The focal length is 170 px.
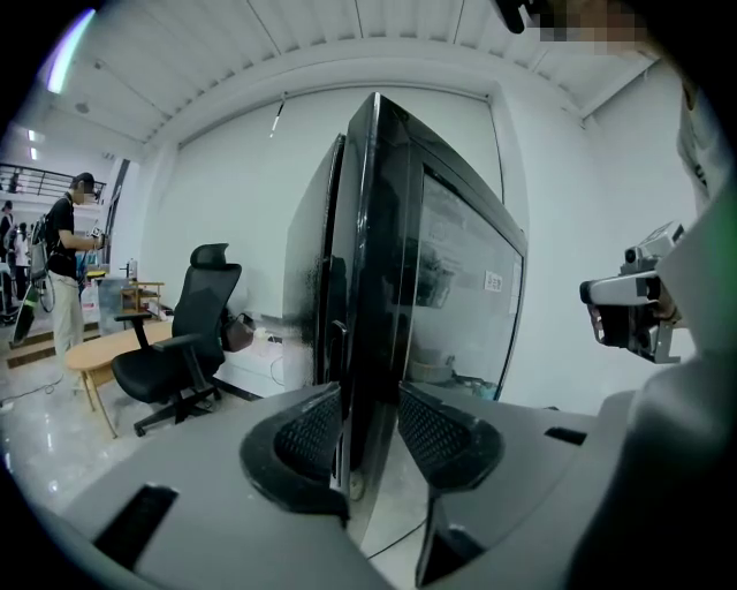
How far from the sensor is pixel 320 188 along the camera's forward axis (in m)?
0.12

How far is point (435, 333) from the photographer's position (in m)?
0.12

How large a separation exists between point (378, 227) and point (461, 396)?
9.2cm

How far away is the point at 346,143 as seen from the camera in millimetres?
96

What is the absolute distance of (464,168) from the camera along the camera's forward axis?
11.2cm

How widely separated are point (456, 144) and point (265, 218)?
141.1cm

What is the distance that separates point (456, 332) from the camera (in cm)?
13.1

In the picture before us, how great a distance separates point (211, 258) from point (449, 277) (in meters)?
1.26

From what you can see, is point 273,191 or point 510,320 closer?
point 510,320

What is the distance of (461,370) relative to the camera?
0.14 m

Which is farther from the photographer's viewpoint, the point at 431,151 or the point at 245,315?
the point at 245,315

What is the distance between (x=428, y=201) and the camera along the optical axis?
0.10 metres

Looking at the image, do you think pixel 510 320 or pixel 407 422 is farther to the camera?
pixel 510 320

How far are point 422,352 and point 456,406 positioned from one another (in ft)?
0.16

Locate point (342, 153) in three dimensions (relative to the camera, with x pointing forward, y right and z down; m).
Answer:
(0.099, -0.017, -0.097)

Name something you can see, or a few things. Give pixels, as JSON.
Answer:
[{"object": "chair", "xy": [190, 335]}]

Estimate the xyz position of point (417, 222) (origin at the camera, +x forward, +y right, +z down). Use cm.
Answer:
(9.7, 2.9, -4.4)

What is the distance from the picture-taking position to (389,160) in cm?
8.1
